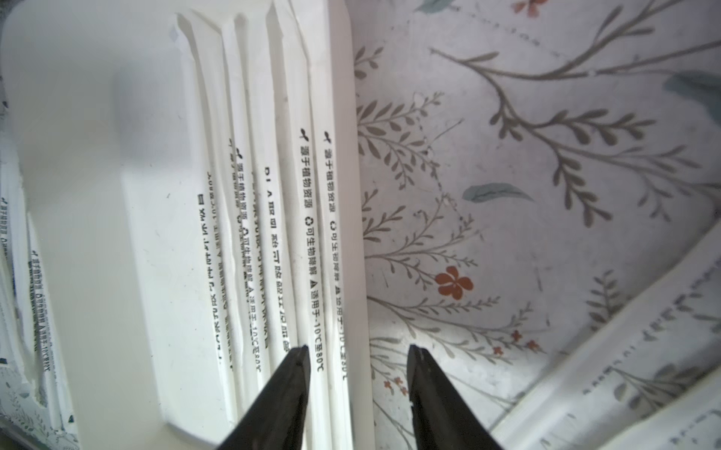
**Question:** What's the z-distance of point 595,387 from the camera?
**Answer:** 9.8 centimeters

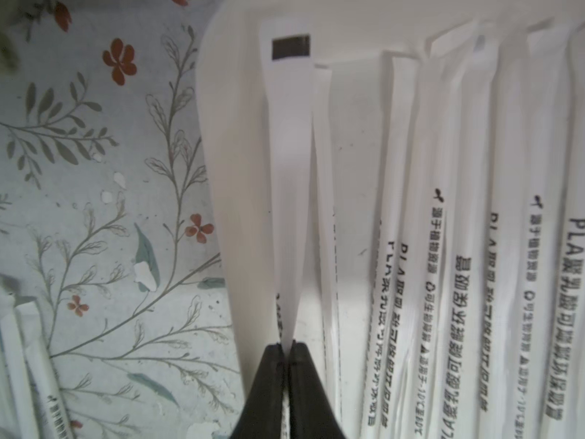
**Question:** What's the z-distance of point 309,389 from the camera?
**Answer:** 6.8 centimeters

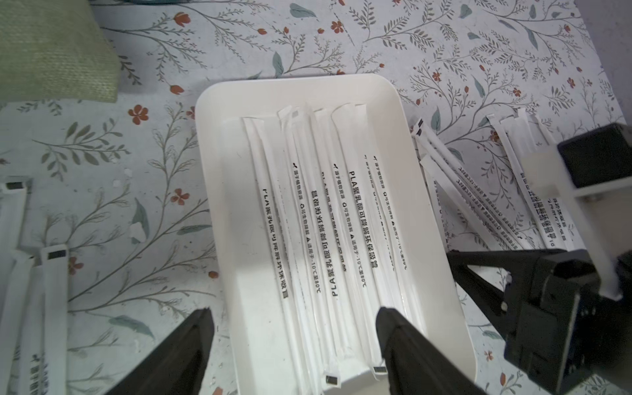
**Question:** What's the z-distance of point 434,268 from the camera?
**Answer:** 20.5 centimeters

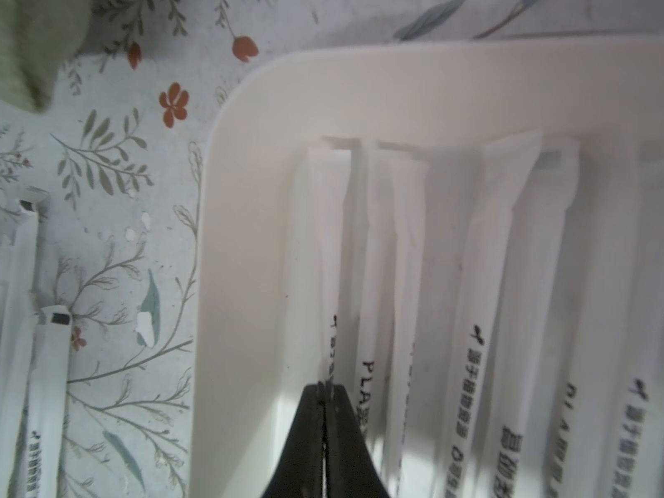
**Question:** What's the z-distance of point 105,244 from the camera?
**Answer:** 13.7 centimeters

